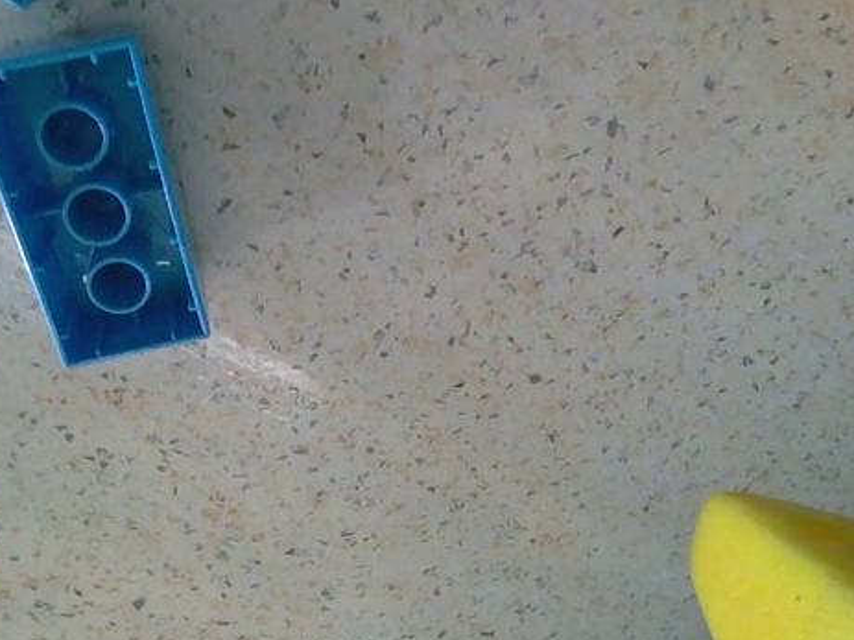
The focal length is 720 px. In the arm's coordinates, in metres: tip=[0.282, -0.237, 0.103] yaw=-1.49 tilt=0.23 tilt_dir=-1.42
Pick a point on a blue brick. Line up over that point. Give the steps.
Blue brick: pixel (65, 124)
Where the gripper would land: (251, 242)
Offset right in the picture ≈ -0.035 m
Offset up in the picture ≈ 0.036 m
Picture right, in the arm's axes = (cos(yaw), sin(yaw)) = (cos(-1.49), sin(-1.49)) = (0.081, -0.997)
Picture up, in the arm's axes = (-sin(yaw), cos(yaw)) = (0.997, 0.081)
Move = offset right · picture right + offset up · picture up = -0.035 · (0.081, -0.997) + 0.036 · (0.997, 0.081) = (0.033, 0.038) m
Target = tip + move = (0.282, -0.237) + (0.033, 0.038) = (0.315, -0.199) m
Length of the move = √(0.033² + 0.038²) = 0.050 m
Lined up before the move (within 0.02 m)? 0.050 ≥ 0.02, so no
